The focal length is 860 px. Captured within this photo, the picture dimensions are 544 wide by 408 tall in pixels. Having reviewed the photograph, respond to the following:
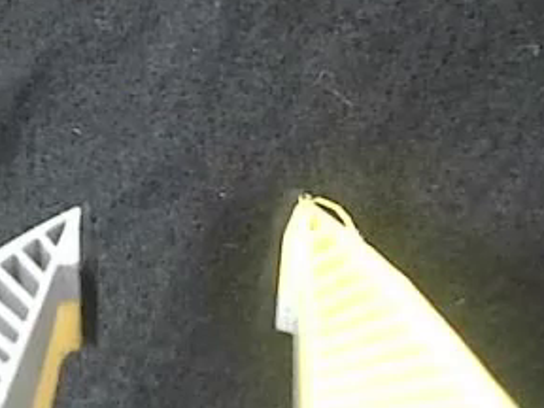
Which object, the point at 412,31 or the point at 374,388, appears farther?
the point at 412,31

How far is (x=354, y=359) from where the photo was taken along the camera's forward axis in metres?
0.10

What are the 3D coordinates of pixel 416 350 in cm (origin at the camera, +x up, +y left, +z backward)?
(-1.6, -1.5, -10.0)

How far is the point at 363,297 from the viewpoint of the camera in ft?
0.36

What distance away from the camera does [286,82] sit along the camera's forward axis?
14.6cm

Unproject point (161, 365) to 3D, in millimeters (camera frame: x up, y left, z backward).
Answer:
(-26, 18, -144)

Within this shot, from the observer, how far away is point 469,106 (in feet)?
0.47

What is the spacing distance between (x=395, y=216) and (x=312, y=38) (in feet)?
0.11

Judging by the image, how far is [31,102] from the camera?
14.9 centimetres

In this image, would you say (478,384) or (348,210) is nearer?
(478,384)

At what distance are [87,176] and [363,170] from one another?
1.83 inches

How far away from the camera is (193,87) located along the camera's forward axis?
0.482 ft

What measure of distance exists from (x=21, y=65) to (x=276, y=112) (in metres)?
0.05

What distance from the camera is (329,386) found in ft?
0.32

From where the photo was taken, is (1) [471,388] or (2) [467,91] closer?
(1) [471,388]

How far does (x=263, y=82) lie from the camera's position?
0.15 meters

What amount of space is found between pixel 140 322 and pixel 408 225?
0.151ft

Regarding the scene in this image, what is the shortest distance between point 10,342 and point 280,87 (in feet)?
0.22

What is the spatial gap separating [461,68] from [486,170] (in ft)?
0.06

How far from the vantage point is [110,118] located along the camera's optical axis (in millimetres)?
148

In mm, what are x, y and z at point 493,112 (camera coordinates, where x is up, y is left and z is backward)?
(15, -35, -144)
